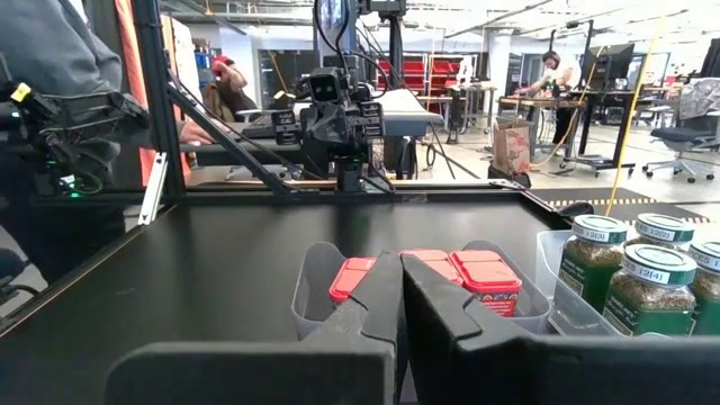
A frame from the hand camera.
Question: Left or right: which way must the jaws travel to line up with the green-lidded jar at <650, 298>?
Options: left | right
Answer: right

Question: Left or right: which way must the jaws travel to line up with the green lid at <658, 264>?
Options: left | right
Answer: right

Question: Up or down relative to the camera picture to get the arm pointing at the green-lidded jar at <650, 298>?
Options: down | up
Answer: down

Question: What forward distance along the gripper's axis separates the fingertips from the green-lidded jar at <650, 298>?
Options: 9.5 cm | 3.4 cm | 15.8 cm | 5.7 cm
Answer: 15.8 cm

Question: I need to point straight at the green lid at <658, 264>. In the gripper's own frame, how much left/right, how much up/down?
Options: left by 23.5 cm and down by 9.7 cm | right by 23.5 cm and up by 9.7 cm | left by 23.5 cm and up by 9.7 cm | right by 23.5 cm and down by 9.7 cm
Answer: right by 23.5 cm and down by 9.7 cm

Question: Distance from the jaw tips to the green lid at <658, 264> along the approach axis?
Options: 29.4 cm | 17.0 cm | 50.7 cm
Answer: 17.0 cm

